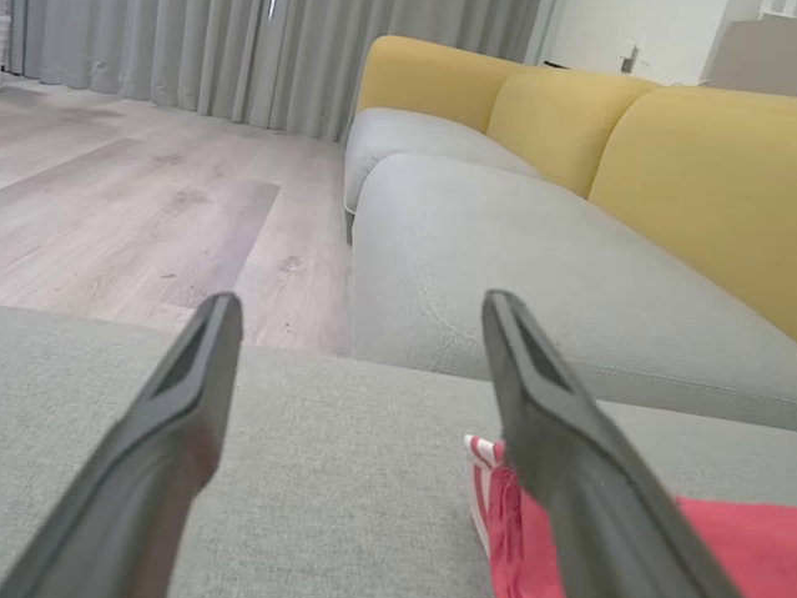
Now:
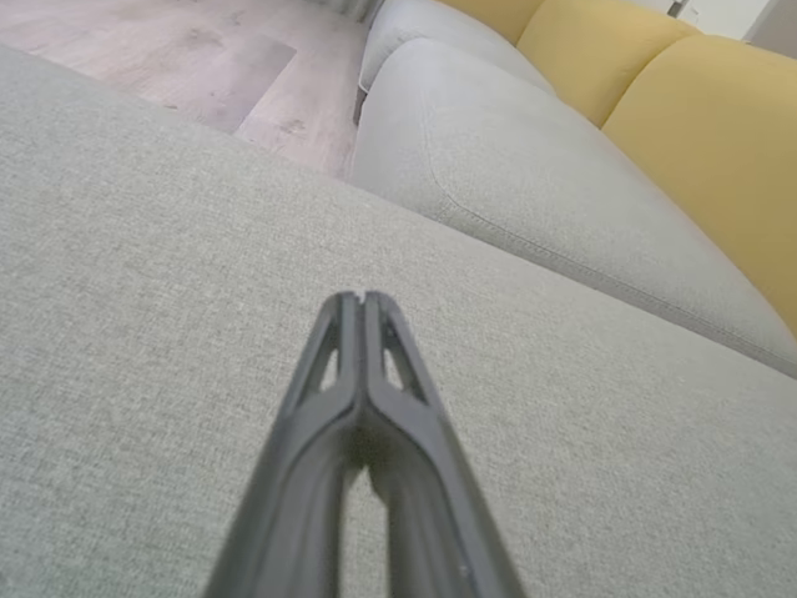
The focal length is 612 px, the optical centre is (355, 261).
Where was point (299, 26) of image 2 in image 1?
[280, 162]
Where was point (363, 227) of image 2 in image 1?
[359, 426]
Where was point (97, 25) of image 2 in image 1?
[87, 212]
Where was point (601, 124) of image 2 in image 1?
[587, 193]
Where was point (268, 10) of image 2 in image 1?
[247, 154]
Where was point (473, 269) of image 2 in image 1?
[484, 437]
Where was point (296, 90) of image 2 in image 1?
[287, 226]
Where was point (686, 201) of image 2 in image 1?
[692, 254]
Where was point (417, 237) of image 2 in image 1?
[419, 415]
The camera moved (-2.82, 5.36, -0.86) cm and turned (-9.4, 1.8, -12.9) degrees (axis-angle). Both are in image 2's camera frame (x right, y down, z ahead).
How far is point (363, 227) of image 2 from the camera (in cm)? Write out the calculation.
In image 1: (359, 426)
Lens distortion: small
With the camera's turn undone = (359, 426) rotated by (9.4, -1.8, 12.9) degrees = (315, 318)
Shift in y = 318 - 227 = 91 px
Pixels from centre = 318 - 261 = 57 px
Depth = (focal length × move down - pixels from centre × move ahead) / shift = (612 × 5.36 - 57 × (-0.86)) / 91 = (3280.32 - (-49.02)) / 91 = 3329.34 / 91 = 36.6 cm
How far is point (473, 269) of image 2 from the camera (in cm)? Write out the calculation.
In image 1: (484, 437)
Lens distortion: small
With the camera's turn undone = (484, 437) rotated by (9.4, -1.8, 12.9) degrees = (430, 353)
Shift in y = 353 - 269 = 84 px
Pixels from centre = 353 - 261 = 92 px
Depth = (focal length × move down - pixels from centre × move ahead) / shift = (612 × 5.36 - 92 × (-0.86)) / 84 = (3280.32 - (-79.12)) / 84 = 3359.44 / 84 = 40.0 cm
